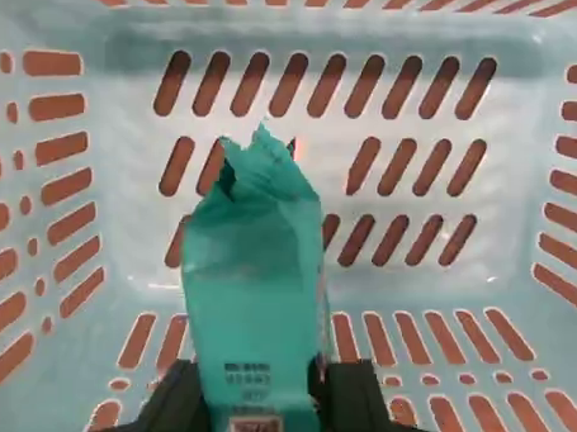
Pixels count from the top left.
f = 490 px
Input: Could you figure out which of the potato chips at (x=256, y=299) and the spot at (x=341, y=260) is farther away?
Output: spot at (x=341, y=260)
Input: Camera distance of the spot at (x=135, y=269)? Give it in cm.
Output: 30.9
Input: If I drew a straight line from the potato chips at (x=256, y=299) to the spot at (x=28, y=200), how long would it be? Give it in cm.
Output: 14.8
